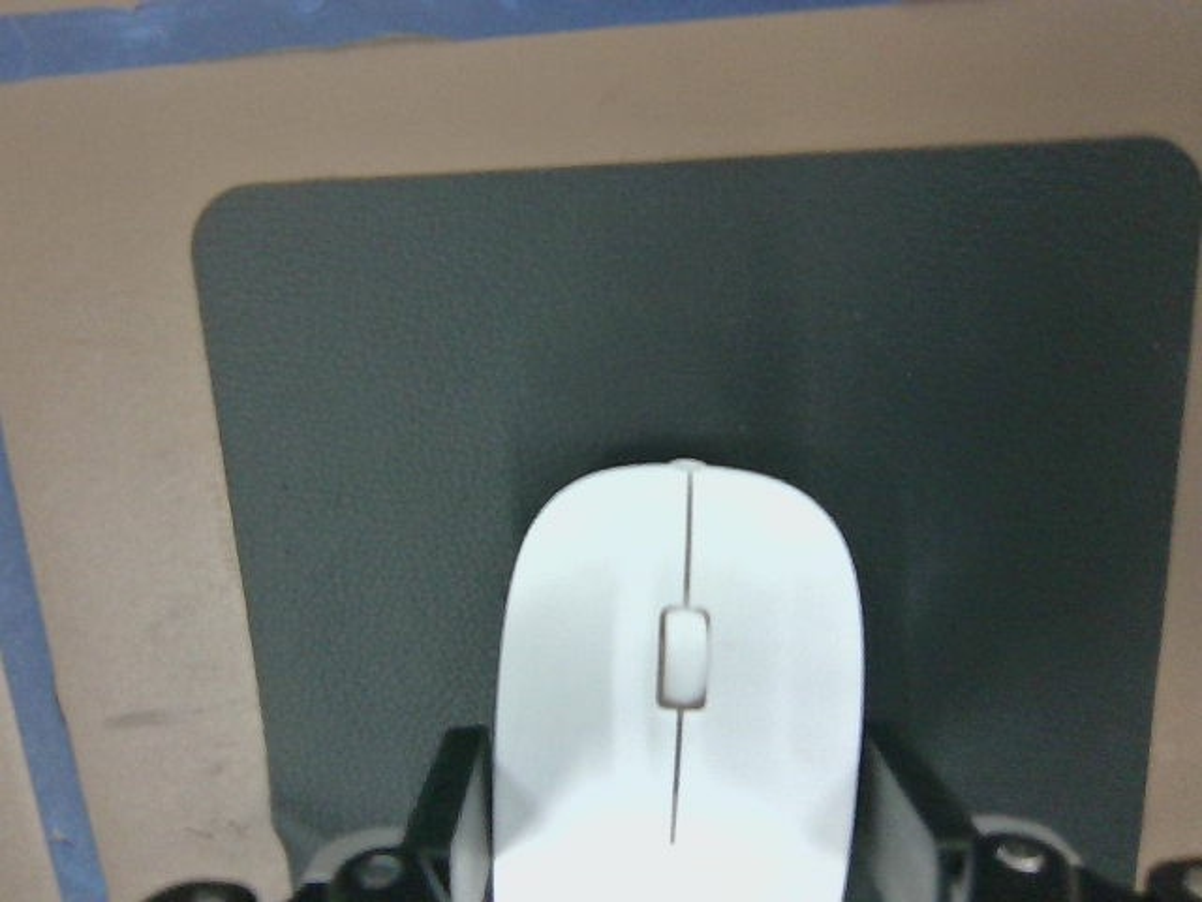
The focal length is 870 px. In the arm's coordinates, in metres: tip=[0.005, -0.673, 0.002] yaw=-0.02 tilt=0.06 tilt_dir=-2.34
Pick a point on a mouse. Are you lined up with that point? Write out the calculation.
Mouse: at (678, 656)
Spot straight below the gripper: (669, 765)
Gap right in the image ≈ 0.001 m
Gap up in the image ≈ 0.029 m
Image right, in the arm's axes = (cos(yaw), sin(yaw)) = (cos(-0.02), sin(-0.02)) = (1.000, -0.020)
Image up, in the arm's axes = (-sin(yaw), cos(yaw)) = (0.020, 1.000)
Move = gap right × image right + gap up × image up = 0.001 × (1.000, -0.020) + 0.029 × (0.020, 1.000) = (0.002, 0.029) m
Goal = tip + move = (0.005, -0.673) + (0.002, 0.029) = (0.007, -0.644) m
Distance to move = √(0.002² + 0.029²) = 0.029 m
Lined up (within 0.02 m)? 0.029 ≥ 0.02, so no
